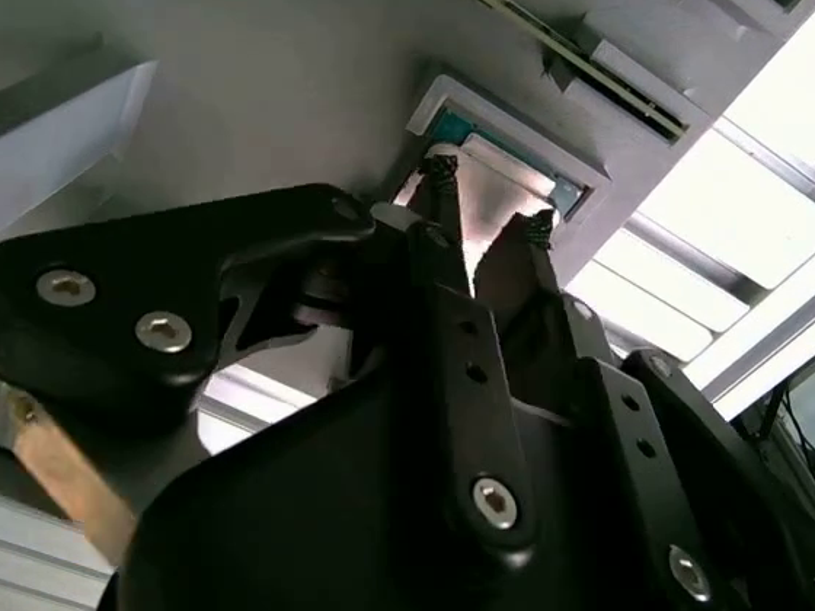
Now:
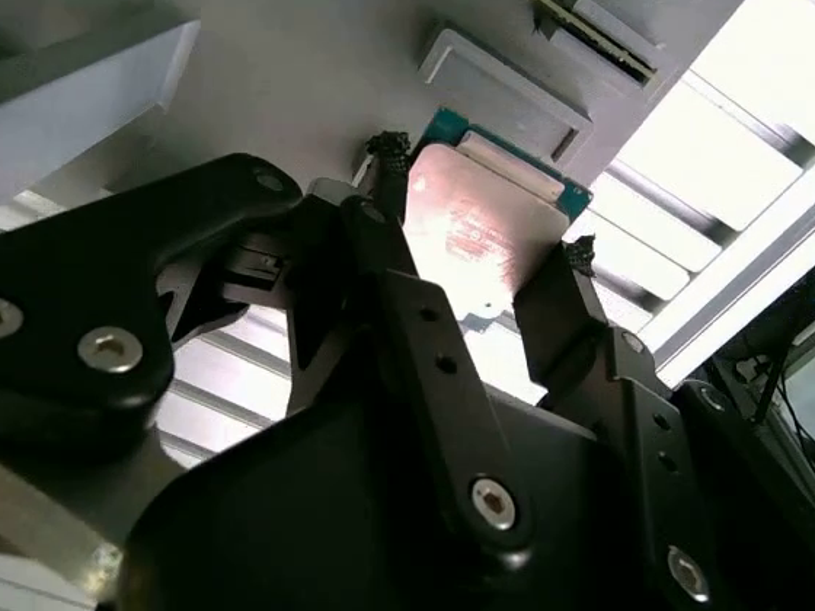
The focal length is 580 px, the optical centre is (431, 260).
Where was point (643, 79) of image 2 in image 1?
[673, 137]
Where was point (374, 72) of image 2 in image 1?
[359, 119]
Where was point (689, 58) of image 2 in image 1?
[721, 107]
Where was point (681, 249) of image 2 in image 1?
[705, 308]
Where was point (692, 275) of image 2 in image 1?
[715, 335]
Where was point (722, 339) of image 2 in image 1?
[748, 401]
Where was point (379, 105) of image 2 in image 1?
[364, 156]
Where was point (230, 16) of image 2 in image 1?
[191, 57]
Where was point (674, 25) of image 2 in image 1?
[705, 68]
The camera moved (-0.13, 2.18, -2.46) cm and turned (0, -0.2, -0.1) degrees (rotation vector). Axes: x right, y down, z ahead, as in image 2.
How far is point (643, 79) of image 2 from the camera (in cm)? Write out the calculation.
In image 1: (673, 137)
Lens distortion: small
Corrected for the turn = (673, 137) rotated by (0, 0.2, 0.1) degrees = (676, 137)
Disparity in y = 137 − 79 = 58 px
Pixels from centre = 137 − 260 = -123 px
Depth = (focal length × move down − pixels from centre × move ahead) / disparity = (580 × 2.18 − (-123) × (-2.46)) / 58 = (1264.4 − 302.58) / 58 = 961.82 / 58 = 16.6 cm
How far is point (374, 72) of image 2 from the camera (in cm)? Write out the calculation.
In image 1: (359, 119)
Lens distortion: small
Corrected for the turn = (359, 119) rotated by (0, 0.2, 0.1) degrees = (361, 119)
Disparity in y = 119 − 72 = 47 px
Pixels from centre = 119 − 260 = -141 px
Depth = (focal length × move down − pixels from centre × move ahead) / disparity = (580 × 2.18 − (-141) × (-2.46)) / 47 = (1264.4 − 346.86) / 47 = 917.54 / 47 = 19.5 cm
